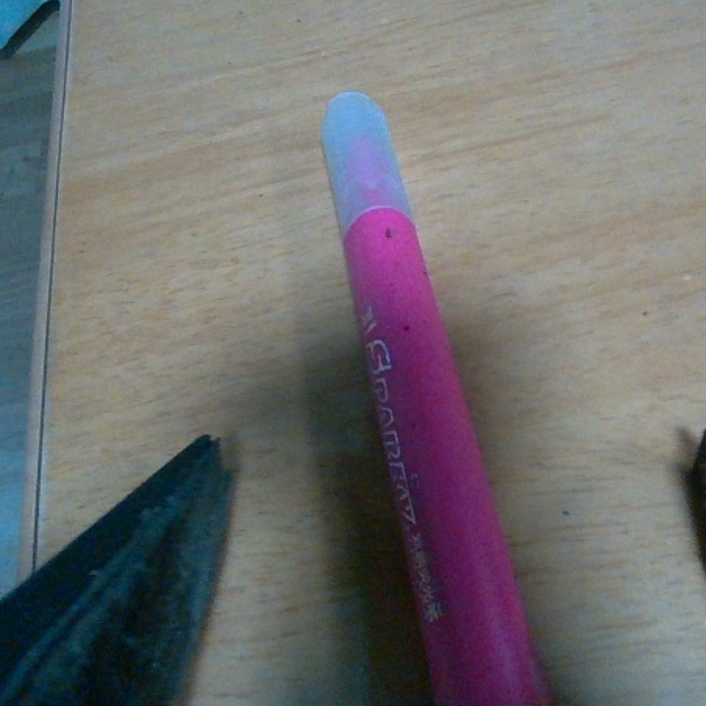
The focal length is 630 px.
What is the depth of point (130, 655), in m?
0.07
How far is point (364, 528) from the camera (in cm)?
10.7
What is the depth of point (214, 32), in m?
0.18
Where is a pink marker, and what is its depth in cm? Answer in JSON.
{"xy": [414, 424], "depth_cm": 10.1}
